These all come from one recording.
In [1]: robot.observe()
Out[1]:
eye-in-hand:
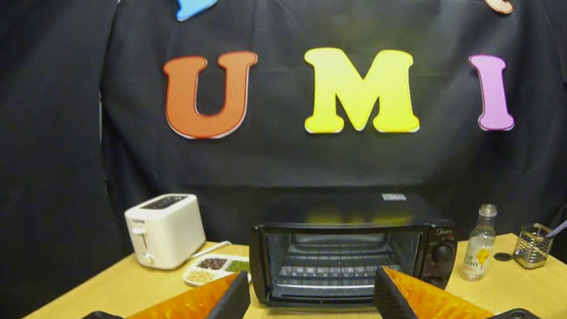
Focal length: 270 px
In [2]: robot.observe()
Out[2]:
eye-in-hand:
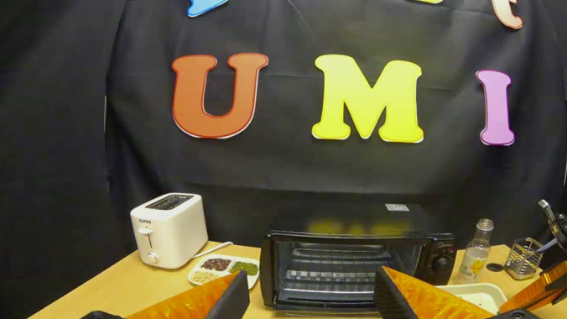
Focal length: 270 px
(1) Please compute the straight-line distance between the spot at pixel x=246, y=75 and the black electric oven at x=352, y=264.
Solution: roughly 64.9 cm
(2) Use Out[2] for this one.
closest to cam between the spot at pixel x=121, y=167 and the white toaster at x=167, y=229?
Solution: the white toaster at x=167, y=229
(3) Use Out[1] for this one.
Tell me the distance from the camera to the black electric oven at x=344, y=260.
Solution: About 52.9 cm.
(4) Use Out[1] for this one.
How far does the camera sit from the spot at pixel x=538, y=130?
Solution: About 57.7 cm.
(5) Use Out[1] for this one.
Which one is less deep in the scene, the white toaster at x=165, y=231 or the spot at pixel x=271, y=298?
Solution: The spot at pixel x=271, y=298 is the nearer one.
